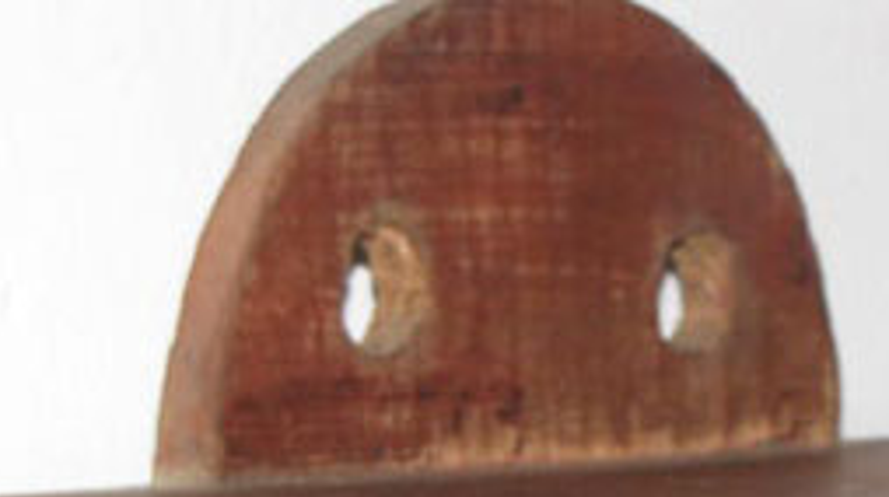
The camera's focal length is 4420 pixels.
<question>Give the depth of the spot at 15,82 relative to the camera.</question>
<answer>Roughly 76 cm from the viewpoint.</answer>
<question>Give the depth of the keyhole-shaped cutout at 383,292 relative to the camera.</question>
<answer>Roughly 80 cm from the viewpoint.</answer>
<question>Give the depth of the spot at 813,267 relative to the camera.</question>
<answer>Roughly 86 cm from the viewpoint.</answer>
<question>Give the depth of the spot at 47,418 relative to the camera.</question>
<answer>Roughly 77 cm from the viewpoint.</answer>
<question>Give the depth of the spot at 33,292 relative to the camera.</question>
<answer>Roughly 76 cm from the viewpoint.</answer>
